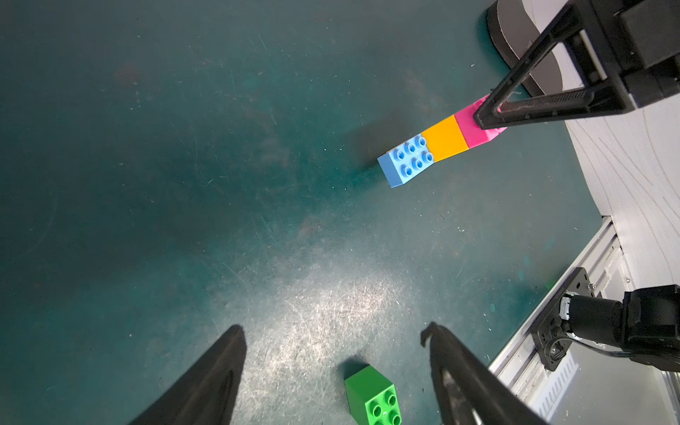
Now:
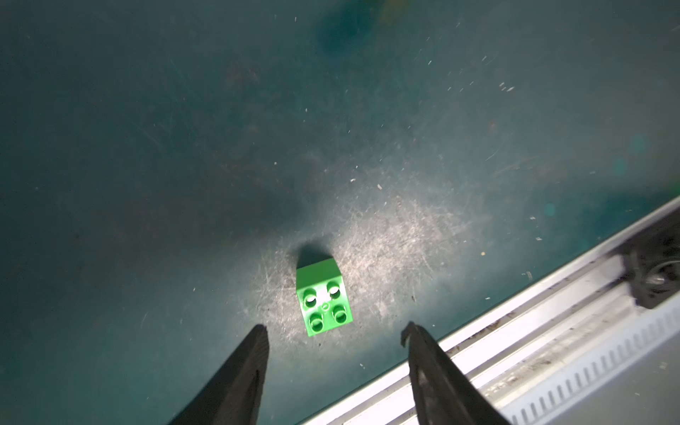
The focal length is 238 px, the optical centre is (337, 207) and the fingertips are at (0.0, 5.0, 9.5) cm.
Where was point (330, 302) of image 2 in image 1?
[388, 409]
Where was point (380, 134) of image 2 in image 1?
[396, 263]
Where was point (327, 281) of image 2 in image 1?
[384, 390]
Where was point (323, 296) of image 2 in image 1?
[383, 404]
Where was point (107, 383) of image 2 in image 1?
out of view
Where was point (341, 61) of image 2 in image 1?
[372, 216]
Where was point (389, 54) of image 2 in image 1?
[399, 211]
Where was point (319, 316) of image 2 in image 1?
[381, 421]
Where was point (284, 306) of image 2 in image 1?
[335, 417]
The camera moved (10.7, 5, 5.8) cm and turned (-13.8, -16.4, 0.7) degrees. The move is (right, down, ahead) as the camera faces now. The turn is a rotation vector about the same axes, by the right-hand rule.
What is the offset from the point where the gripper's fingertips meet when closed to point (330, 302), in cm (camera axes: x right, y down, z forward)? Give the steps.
Match in image 1: (388, 409)
Lens distortion: small
Corrected for the turn = (388, 409) rotated by (13.8, 16.4, -0.7) degrees = (453, 339)
Parallax in x = 453 − 330 = 123 px
Pixels from centre = 453 − 337 = 116 px
Depth = (focal length × move right − pixels from centre × move ahead) / parallax = (238 × 10.7 − 116 × 5.8) / 123 = (2546.6 − 672.8) / 123 = 1873.8 / 123 = 15.2 cm
Right of the camera ≈ -0.5 cm
Down from the camera ≈ 5.7 cm
Offset = (right, down, depth) − fingertips = (-0.5, 5.7, 15.2) − (0.0, 5.0, 9.5) = (-0.5, 0.7, 5.7) cm
Between the fingers? no
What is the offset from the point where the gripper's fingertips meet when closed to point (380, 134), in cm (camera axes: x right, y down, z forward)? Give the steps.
Match in image 1: (396, 263)
Lens distortion: small
Corrected for the turn = (396, 263) rotated by (13.8, 16.4, -0.7) degrees = (474, 206)
Parallax in x = 474 − 380 = 94 px
Pixels from centre = 474 − 337 = 137 px
Depth = (focal length × move right − pixels from centre × move ahead) / parallax = (238 × 10.7 − 137 × 5.8) / 94 = (2546.6 − 794.6) / 94 = 1752 / 94 = 18.6 cm
Right of the camera ≈ 3.4 cm
Down from the camera ≈ -5.4 cm
Offset = (right, down, depth) − fingertips = (3.4, -5.4, 18.6) − (0.0, 5.0, 9.5) = (3.4, -10.4, 9.1) cm
Between the fingers? no
